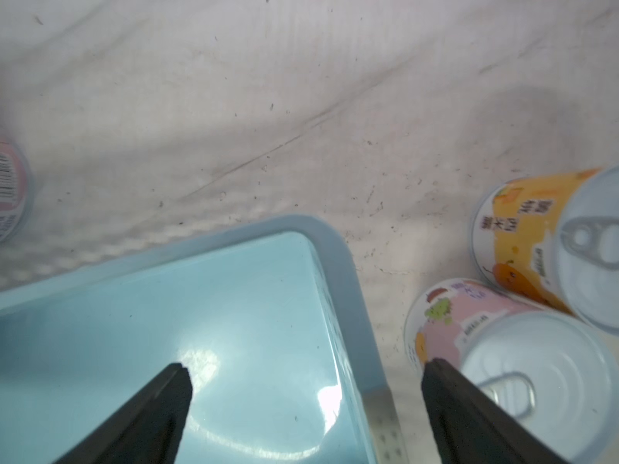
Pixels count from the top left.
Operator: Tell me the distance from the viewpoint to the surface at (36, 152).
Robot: Roughly 16.9 cm.
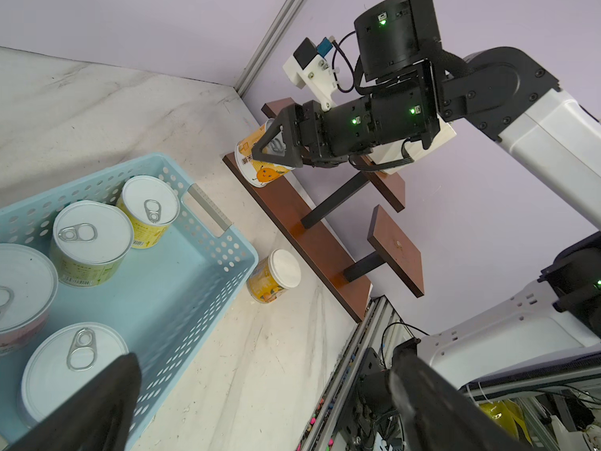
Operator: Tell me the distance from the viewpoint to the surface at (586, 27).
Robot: Roughly 52.1 cm.
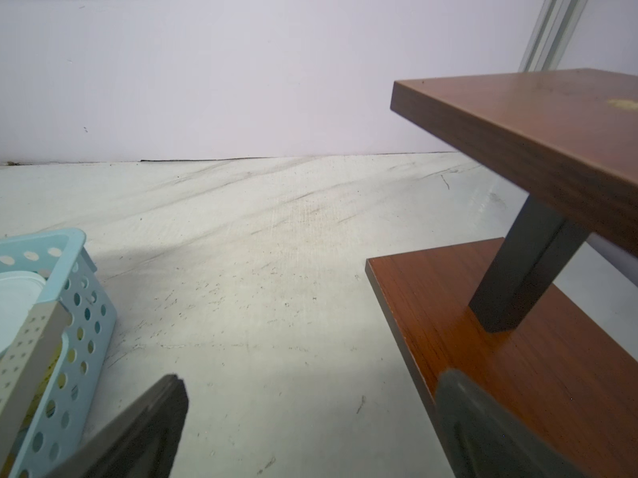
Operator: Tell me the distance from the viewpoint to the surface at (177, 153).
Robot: Roughly 43.1 cm.
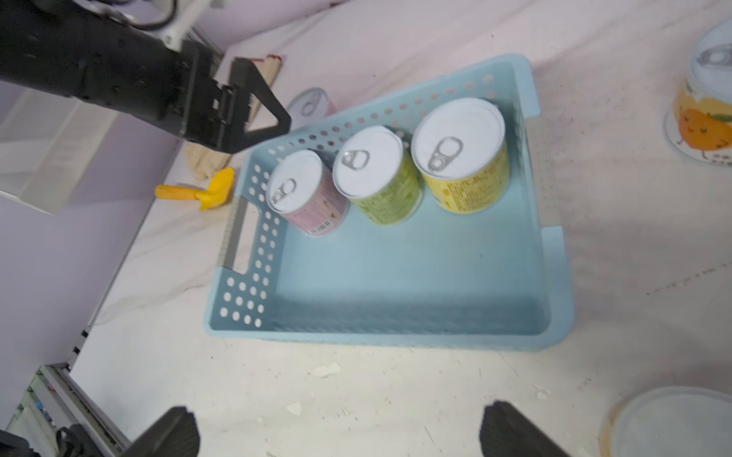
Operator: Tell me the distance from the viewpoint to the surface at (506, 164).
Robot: Roughly 29.5 cm.
